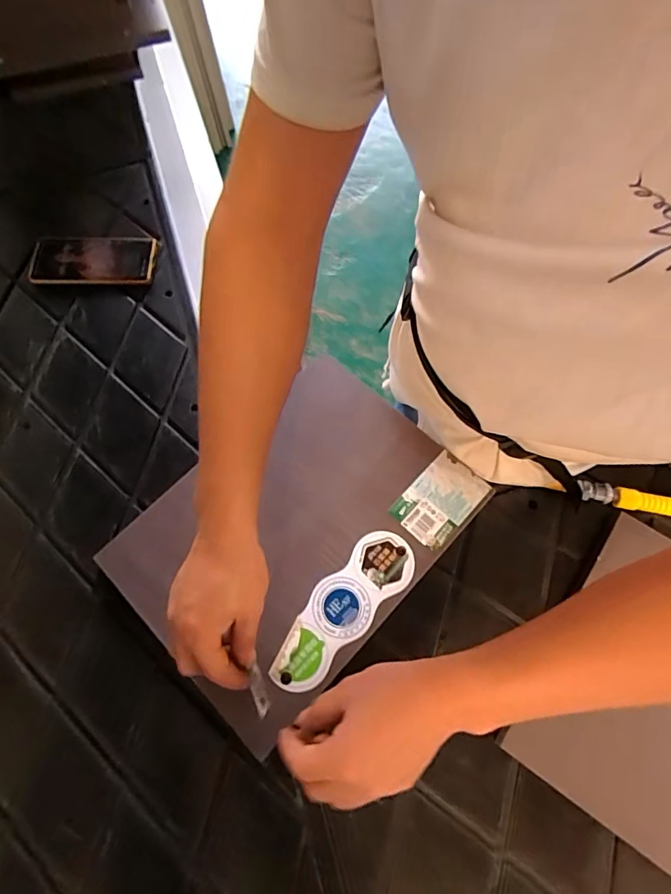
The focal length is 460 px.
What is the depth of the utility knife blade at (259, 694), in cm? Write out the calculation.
Edge pixels: (252, 665), (265, 716)
Physical size parallel to the image plane ≈ 4.8 cm
Size in pixels = √((265 − 252)² + (716 − 665)²) = 53 px
Distance from the camera = focal length × physical size / size in pixels = 460 × 4.8 / 53 = 41.7 cm
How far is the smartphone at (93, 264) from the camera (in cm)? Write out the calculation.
Edge pixels: (30, 262), (156, 261)
Physical size parallel to the image plane ≈ 17.4 cm
Size in pixels = √((156 − 30)² + (262 − 261)²) = 126 px
Distance from the camera = focal length × physical size / size in pixels = 460 × 17.4 / 126 = 63.5 cm
